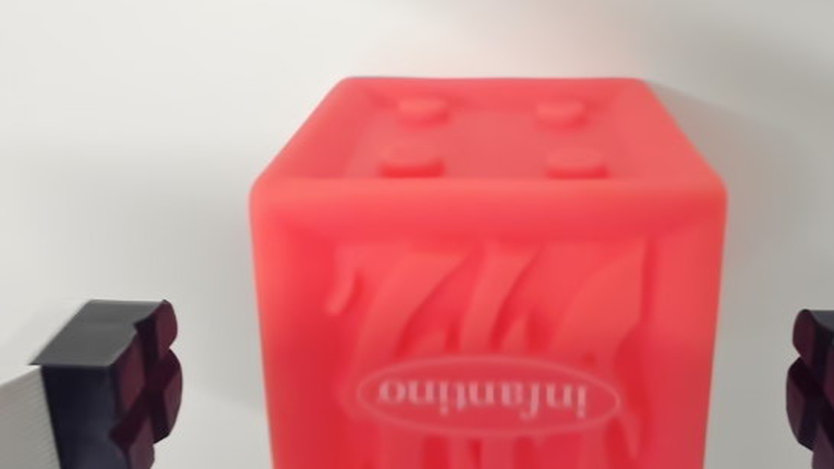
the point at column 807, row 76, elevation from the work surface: 0.0 cm.
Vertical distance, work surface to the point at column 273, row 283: 5.1 cm.
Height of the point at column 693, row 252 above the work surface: 5.0 cm.
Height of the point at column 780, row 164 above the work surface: 0.0 cm.
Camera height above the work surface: 13.1 cm.
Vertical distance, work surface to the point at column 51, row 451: 5.7 cm.
